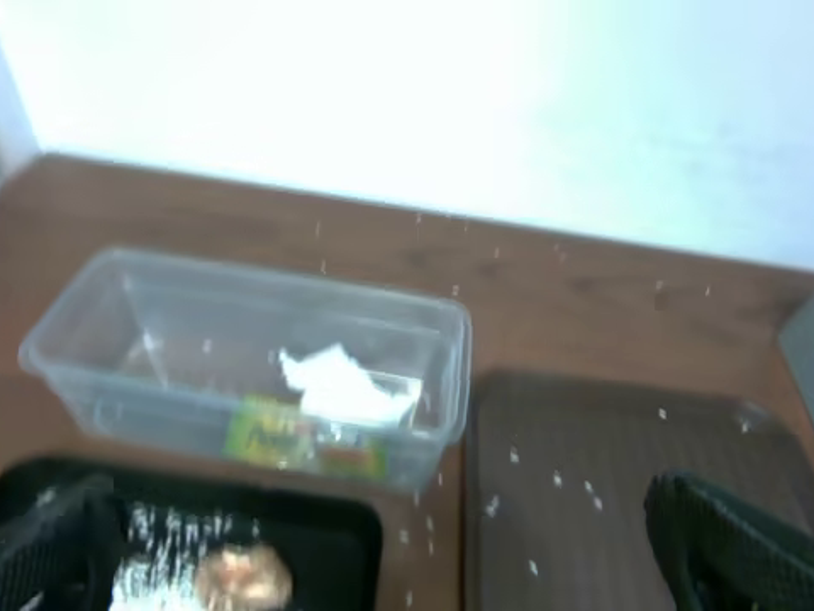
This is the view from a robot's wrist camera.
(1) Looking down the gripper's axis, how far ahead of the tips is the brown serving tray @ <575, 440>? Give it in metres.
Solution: 0.311m
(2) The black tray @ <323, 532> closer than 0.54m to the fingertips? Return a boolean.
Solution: True
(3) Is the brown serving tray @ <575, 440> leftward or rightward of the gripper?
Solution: Right
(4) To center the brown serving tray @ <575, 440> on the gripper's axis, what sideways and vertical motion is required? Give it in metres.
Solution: Right by 0.163m and down by 0.245m
